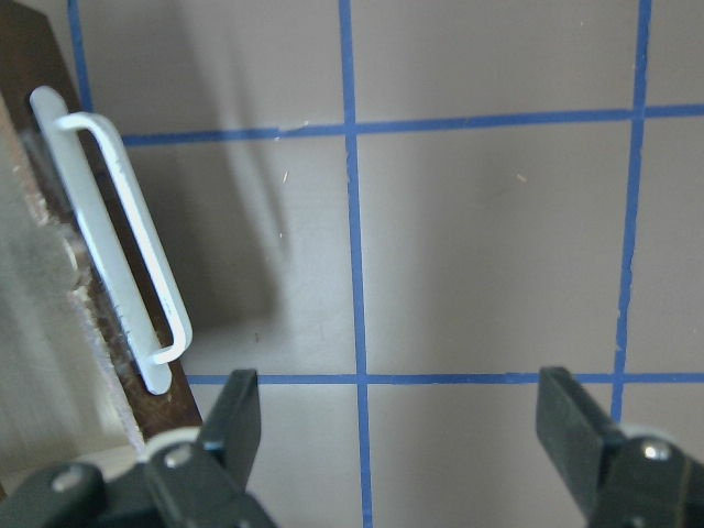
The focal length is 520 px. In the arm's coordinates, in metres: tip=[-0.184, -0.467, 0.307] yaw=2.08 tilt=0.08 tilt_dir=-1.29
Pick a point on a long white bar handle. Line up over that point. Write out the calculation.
Long white bar handle: at (59, 125)
Spot straight below the gripper: (408, 240)
Gap right in the image ≈ -0.205 m
Gap up in the image ≈ 0.093 m
Image right, in the arm's axes = (cos(yaw), sin(yaw)) = (cos(2.08), sin(2.08)) = (-0.487, 0.873)
Image up, in the arm's axes = (-sin(yaw), cos(yaw)) = (-0.873, -0.487)
Move = gap right · image right + gap up · image up = -0.205 · (-0.487, 0.873) + 0.093 · (-0.873, -0.487) = (0.019, -0.224) m
Goal = tip + move = (-0.184, -0.467) + (0.019, -0.224) = (-0.165, -0.691) m
Distance to move = √(0.019² + (-0.224)²) = 0.225 m
Already lined up (within 0.02 m)? 0.225 ≥ 0.02, so no
